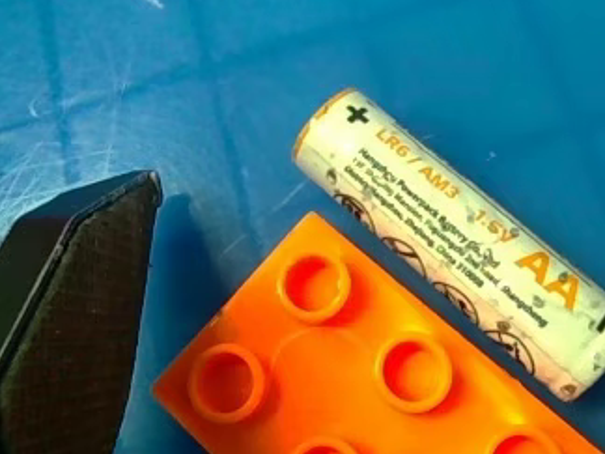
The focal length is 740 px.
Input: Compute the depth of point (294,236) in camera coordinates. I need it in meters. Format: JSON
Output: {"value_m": 0.10}
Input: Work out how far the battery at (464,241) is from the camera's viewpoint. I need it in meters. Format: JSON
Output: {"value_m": 0.10}
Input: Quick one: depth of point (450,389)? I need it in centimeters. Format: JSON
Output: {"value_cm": 9}
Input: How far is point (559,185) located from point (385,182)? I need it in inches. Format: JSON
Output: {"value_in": 1}
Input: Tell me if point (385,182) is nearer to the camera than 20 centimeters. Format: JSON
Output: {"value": true}
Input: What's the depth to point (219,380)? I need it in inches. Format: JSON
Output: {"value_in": 4}
